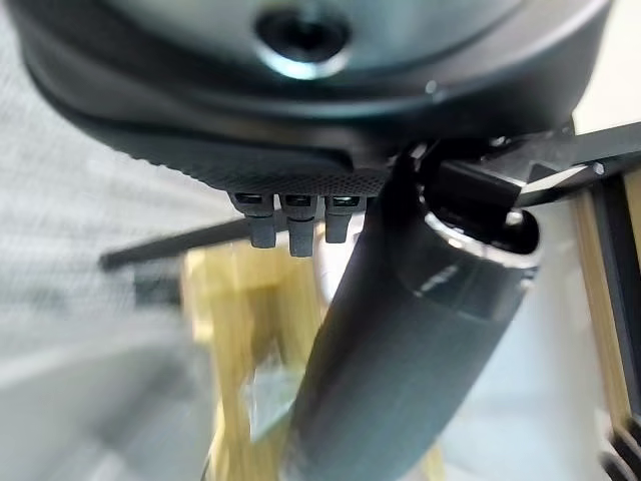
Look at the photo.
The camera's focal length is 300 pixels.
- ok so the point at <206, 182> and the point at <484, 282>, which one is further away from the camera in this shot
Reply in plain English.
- The point at <206, 182> is farther.
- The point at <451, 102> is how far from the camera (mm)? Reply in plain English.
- I'd estimate 49 mm.
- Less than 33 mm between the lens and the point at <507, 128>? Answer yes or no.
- No
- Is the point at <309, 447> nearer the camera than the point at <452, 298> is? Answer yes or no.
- No
